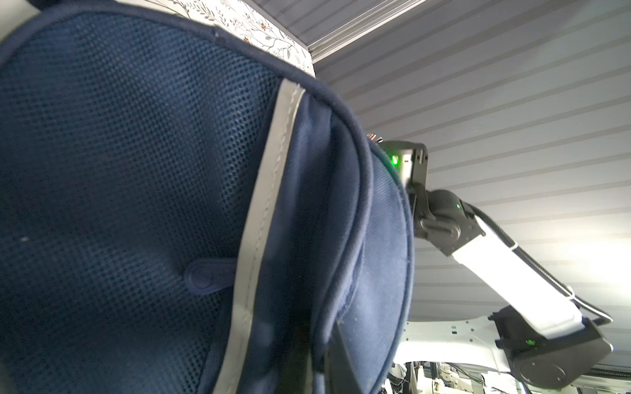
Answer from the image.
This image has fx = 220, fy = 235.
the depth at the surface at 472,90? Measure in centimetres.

I'd estimate 58.2 centimetres.

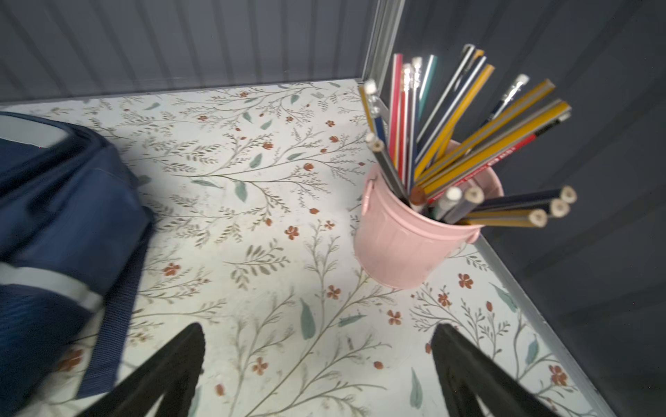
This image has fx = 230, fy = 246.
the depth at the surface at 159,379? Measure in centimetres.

I'd estimate 6.8 centimetres.

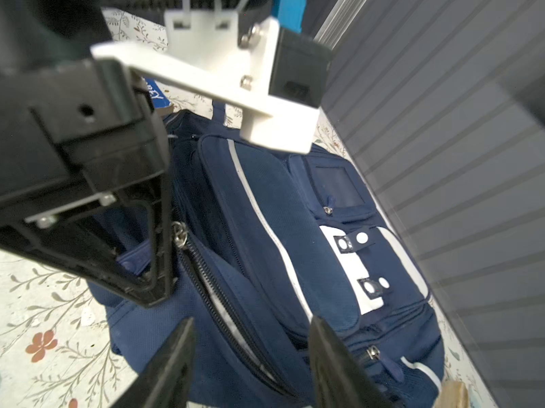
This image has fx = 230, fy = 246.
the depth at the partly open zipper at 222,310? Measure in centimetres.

I'd estimate 12.9 centimetres.

